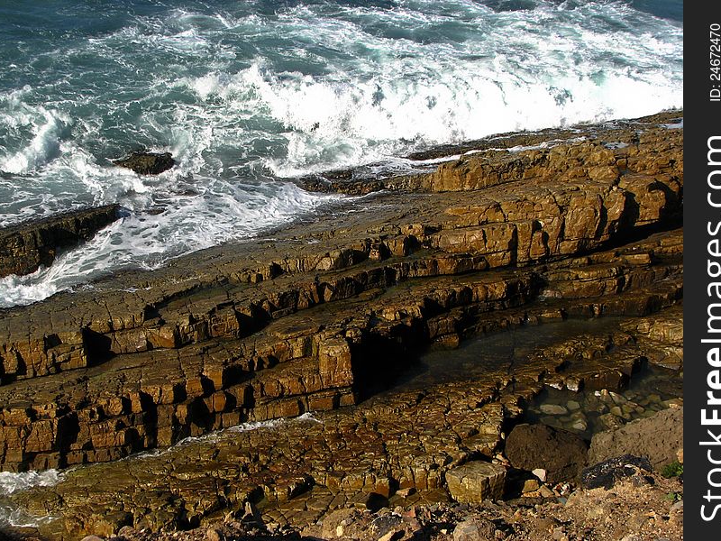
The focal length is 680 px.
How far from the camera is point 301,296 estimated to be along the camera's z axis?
15.9 m

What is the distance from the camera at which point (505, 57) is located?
119 ft

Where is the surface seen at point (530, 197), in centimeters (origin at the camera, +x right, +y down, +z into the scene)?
(459, -199, 1848)

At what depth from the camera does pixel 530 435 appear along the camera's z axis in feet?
43.4

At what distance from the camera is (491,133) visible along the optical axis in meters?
30.2

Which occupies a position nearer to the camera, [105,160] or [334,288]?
[334,288]

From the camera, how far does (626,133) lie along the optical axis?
2592 centimetres

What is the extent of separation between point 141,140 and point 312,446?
59.3ft

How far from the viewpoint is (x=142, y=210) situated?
21982 mm

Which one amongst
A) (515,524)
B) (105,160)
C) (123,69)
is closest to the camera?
(515,524)

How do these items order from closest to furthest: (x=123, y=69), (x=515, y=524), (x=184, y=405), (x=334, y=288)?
(x=515, y=524) → (x=184, y=405) → (x=334, y=288) → (x=123, y=69)

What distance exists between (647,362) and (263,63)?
23.9 metres

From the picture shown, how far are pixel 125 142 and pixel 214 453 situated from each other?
17405 mm

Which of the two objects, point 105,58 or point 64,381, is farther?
point 105,58

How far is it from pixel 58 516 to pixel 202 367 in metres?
3.73

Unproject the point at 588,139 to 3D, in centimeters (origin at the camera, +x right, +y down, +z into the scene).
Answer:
(860, -494, 2575)

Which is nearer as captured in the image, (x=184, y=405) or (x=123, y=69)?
(x=184, y=405)

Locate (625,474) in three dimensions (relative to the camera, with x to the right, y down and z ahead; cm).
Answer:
(445, 343, 1151)

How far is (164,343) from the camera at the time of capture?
14633 millimetres

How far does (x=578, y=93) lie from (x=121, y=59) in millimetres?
22264

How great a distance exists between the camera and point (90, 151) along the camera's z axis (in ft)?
85.2

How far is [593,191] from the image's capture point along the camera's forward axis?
18.2 m

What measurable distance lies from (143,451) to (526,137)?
65.8 feet
